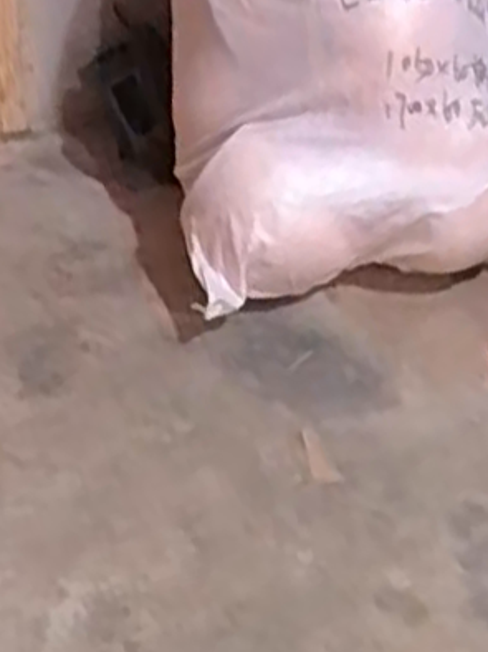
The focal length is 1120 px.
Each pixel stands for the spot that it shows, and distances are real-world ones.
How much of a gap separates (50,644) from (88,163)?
4.040ft

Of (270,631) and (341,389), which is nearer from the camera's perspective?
(270,631)

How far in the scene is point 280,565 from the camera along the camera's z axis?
1193mm

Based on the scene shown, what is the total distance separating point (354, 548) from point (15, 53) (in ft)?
4.33

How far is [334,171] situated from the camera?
5.087 ft

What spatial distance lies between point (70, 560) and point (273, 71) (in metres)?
0.71

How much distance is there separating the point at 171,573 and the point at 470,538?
33.4 centimetres

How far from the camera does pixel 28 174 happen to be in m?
2.01

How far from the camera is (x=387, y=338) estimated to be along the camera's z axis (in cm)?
157.6

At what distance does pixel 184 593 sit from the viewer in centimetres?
115.1

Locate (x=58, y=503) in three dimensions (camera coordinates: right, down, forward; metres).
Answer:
(-0.205, 0.197, 1.240)

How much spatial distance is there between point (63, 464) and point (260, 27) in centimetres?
65.6

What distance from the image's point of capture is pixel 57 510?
4.041 ft

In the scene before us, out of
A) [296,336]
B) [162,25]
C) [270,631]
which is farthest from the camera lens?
[162,25]

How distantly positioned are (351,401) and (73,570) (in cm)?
45.6

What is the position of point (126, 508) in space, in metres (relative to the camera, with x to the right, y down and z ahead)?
(-0.130, 0.202, 1.240)

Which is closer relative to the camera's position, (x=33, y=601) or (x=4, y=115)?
(x=33, y=601)

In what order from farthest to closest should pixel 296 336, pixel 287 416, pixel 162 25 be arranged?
pixel 162 25 > pixel 296 336 > pixel 287 416

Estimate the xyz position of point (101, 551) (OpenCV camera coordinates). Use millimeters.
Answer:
(-151, 239, 1189)

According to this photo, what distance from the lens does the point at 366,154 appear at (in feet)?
5.07

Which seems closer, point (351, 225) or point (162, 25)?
point (351, 225)

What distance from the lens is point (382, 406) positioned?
4.777 feet

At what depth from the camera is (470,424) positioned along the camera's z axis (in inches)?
55.52
